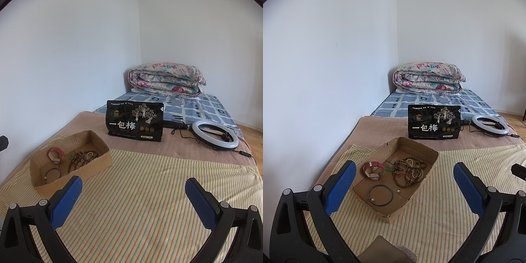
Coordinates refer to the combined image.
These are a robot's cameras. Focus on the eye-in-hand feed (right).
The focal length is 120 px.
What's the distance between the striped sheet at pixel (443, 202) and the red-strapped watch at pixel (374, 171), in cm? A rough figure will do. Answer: 24 centimeters
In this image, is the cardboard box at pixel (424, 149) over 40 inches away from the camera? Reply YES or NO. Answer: NO
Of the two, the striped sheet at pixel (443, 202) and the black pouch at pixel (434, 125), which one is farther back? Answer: The black pouch
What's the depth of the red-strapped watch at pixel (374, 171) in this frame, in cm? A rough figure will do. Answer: 39 centimeters
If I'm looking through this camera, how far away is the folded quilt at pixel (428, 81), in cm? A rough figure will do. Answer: 113 centimeters
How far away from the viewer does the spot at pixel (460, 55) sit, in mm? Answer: 1251 millimeters
